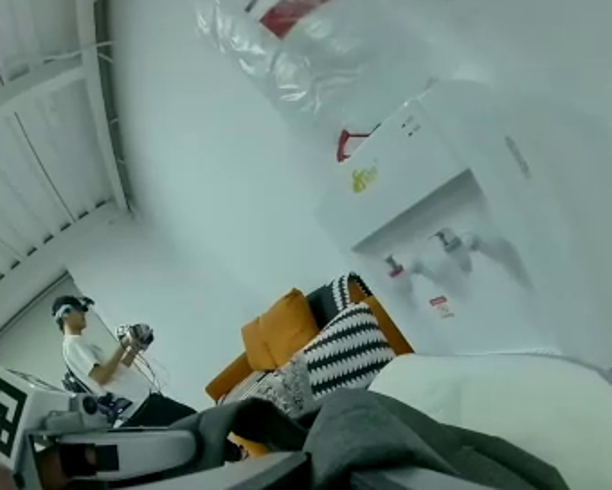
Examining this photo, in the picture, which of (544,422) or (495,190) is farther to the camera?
(495,190)

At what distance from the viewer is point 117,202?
9.447 feet

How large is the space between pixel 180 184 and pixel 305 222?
1107 millimetres

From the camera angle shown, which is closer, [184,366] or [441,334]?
[441,334]

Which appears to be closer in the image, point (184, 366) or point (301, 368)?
point (301, 368)

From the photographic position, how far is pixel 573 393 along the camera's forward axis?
172 millimetres

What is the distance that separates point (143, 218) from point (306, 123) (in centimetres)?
309.2

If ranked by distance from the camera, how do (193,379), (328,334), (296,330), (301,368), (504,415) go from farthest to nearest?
(193,379) → (296,330) → (328,334) → (301,368) → (504,415)

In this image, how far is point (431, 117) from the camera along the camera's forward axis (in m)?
0.29

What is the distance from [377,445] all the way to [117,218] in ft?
11.96

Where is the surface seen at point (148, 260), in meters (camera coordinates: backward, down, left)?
(-2.797, 0.100, 1.716)

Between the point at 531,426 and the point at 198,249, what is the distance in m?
2.22

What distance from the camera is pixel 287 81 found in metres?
0.45

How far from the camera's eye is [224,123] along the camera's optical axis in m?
1.14

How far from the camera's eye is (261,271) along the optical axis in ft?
5.07

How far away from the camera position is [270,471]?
75 mm

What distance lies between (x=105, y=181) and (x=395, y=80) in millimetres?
3281

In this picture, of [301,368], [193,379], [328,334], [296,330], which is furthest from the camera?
[193,379]

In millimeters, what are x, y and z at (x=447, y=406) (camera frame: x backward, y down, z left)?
(-301, 216, -199)

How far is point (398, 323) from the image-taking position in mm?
494

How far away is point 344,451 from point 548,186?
16.02 inches

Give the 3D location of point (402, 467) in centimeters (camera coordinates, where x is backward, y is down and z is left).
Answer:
(-7.1, 7.7, -3.4)

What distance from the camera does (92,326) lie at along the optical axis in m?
2.44
